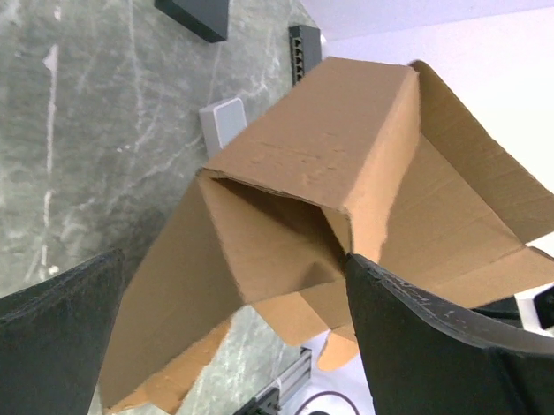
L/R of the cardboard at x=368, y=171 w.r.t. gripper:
right
